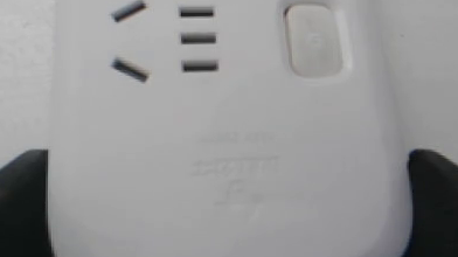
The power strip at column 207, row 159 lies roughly 1.5 centimetres from the fingertips.
